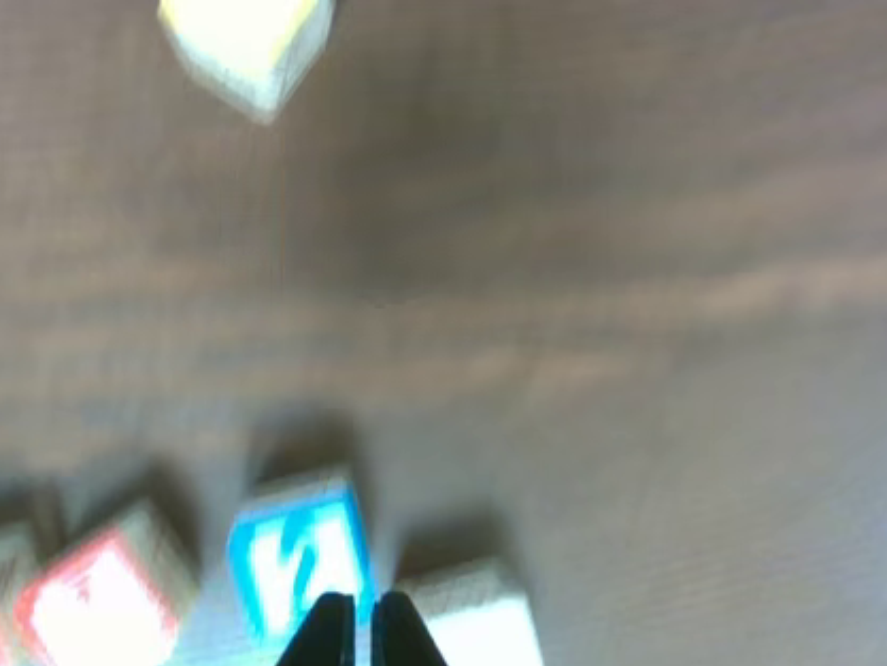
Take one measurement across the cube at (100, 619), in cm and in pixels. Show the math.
Physical size ≈ 4.2 cm
Endpoints: (41, 662), (187, 559)
Size in the image = √((187 − 41)² + (662 − 559)²) = 179 px
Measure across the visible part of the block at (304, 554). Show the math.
Physical size ≈ 3.2 cm
Endpoints: (232, 571), (364, 541)
Size in the image = √((364 − 232)² + (571 − 541)²) = 135 px
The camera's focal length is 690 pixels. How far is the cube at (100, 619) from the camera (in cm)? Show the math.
Distance from the camera = focal length × physical size ÷ size in the image = 690 × 4.2 ÷ 179 = 16.2 cm
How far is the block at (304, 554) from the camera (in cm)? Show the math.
Distance from the camera = focal length × physical size ÷ size in the image = 690 × 3.2 ÷ 135 = 16.4 cm
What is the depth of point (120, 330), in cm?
18.8
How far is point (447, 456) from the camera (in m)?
0.19
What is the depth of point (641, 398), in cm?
19.4
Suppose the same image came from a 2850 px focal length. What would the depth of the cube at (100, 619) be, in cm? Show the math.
Distance from the camera = focal length × physical size ÷ size in the image = 2850 × 4.2 ÷ 179 = 66.9 cm
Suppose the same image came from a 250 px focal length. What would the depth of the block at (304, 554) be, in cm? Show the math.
Distance from the camera = focal length × physical size ÷ size in the image = 250 × 3.2 ÷ 135 = 5.9 cm
